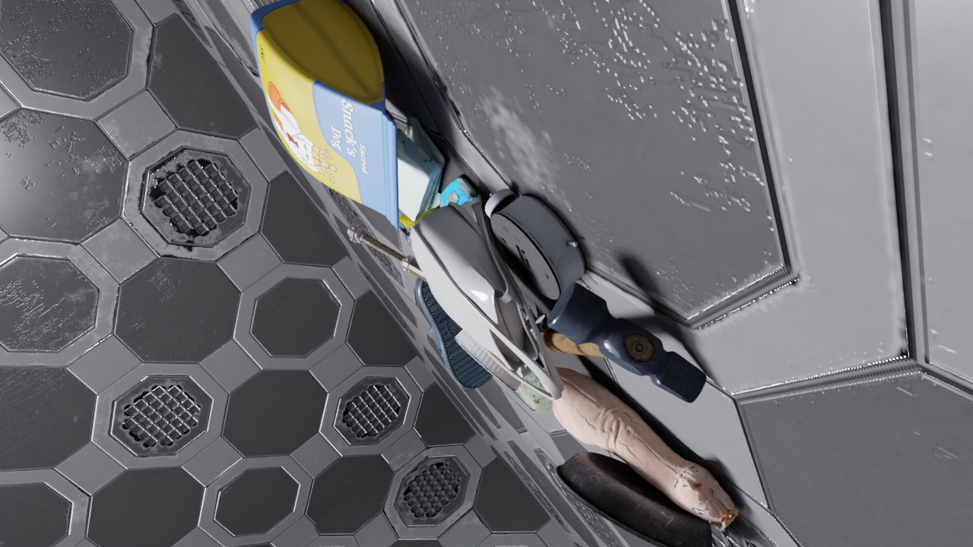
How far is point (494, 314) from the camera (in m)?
0.685
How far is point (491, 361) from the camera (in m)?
0.980
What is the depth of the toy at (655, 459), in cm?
77.7
